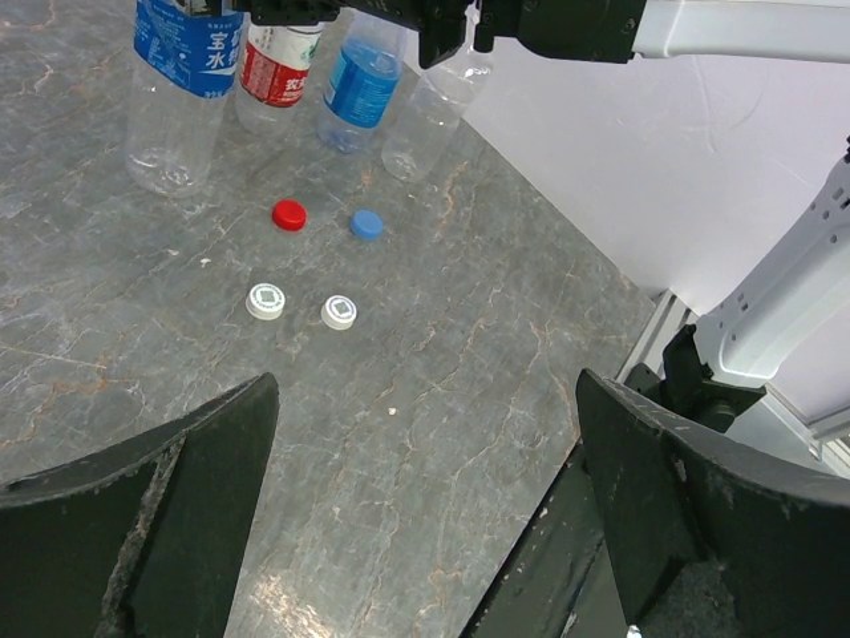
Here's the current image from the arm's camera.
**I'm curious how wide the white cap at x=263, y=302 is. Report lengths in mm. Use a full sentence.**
The width across the white cap at x=263, y=302 works out to 31 millimetres.

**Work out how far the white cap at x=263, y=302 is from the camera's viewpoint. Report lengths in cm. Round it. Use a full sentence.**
The white cap at x=263, y=302 is at a depth of 43 centimetres.

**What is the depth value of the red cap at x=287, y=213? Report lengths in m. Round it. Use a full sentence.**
The red cap at x=287, y=213 lies at roughly 0.50 metres from the camera.

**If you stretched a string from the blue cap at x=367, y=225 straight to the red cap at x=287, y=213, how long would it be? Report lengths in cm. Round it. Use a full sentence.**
The straight-line distance between the blue cap at x=367, y=225 and the red cap at x=287, y=213 is 8 centimetres.

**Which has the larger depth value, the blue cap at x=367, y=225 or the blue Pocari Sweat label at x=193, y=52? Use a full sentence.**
For the blue cap at x=367, y=225 versus the blue Pocari Sweat label at x=193, y=52, the deeper object is the blue cap.

